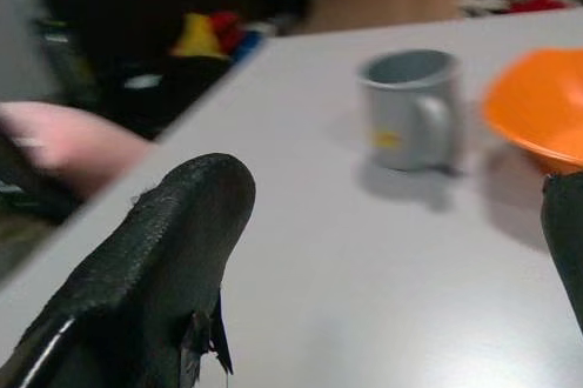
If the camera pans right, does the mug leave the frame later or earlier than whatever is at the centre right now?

Later.

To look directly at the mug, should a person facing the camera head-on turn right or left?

Left.

